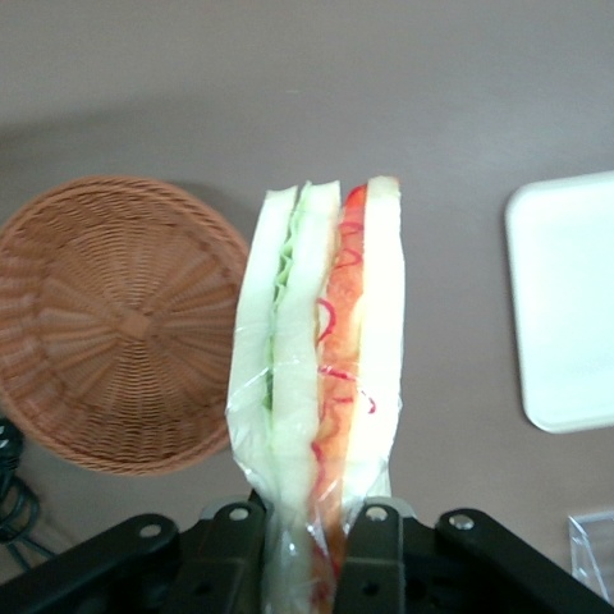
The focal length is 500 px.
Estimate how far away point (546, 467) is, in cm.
55.7
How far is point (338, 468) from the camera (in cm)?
12.2
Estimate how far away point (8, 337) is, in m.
0.492
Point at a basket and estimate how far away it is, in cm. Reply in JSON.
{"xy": [109, 282], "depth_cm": 50.4}
